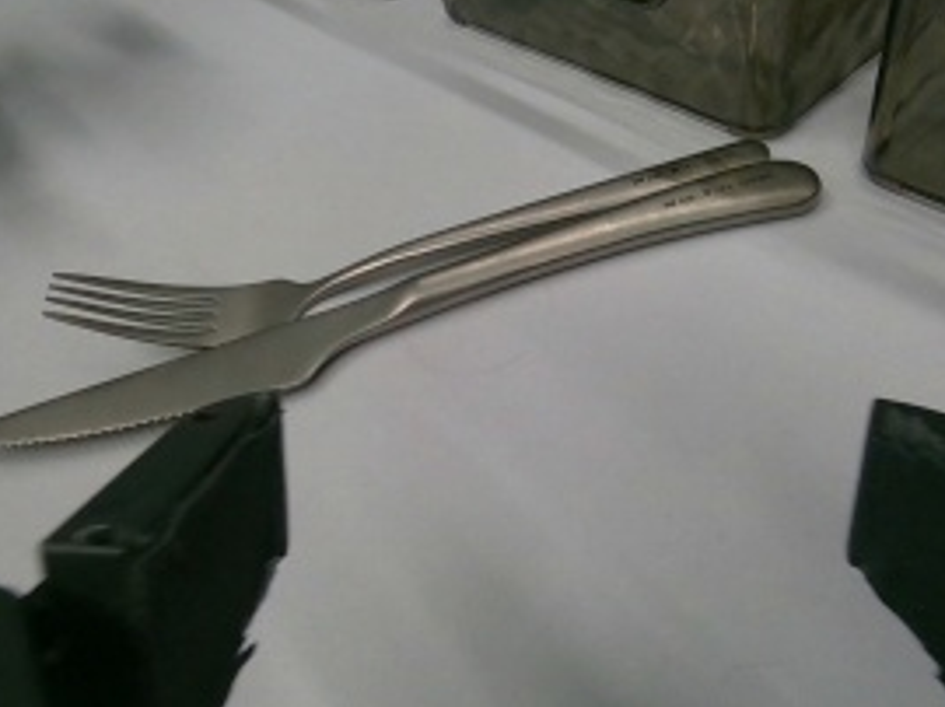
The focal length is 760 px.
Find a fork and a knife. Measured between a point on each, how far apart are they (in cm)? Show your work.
Fork: pixel (169, 316), depth ≈ 20.6 cm
Knife: pixel (274, 358), depth ≈ 19.1 cm
Offset in the image plane ≈ 3.5 cm
Depth offset = 20.6 - 19.1 = 1.5 cm
Total distance = √(offset in the image plane² + depth offset²) = √(3.5² + 1.5²) = 3.8 cm
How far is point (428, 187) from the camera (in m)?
0.23
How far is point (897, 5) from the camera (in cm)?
16.2
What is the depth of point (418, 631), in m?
0.14
